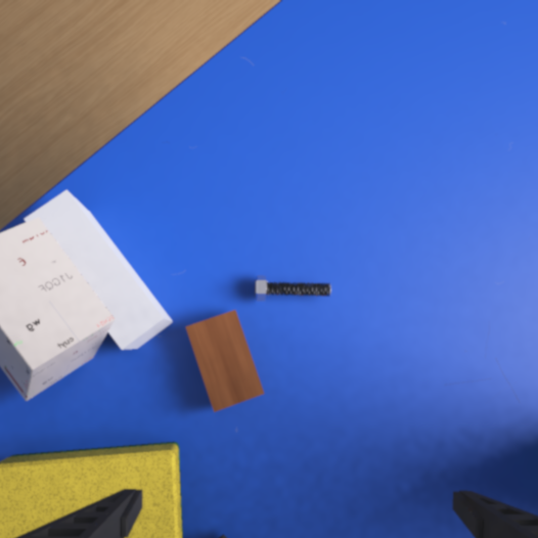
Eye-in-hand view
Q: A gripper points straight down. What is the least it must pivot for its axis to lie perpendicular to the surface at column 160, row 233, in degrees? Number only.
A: 0
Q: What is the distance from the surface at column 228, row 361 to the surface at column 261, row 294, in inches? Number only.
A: 2.0
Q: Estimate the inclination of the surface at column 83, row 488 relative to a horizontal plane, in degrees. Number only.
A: 0
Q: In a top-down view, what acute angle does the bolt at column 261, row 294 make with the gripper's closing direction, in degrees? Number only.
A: 0
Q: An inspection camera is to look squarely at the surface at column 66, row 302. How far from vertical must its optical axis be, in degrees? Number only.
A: 28
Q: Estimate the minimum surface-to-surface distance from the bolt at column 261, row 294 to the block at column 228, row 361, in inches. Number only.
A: 0.6
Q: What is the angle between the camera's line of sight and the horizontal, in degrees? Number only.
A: 80
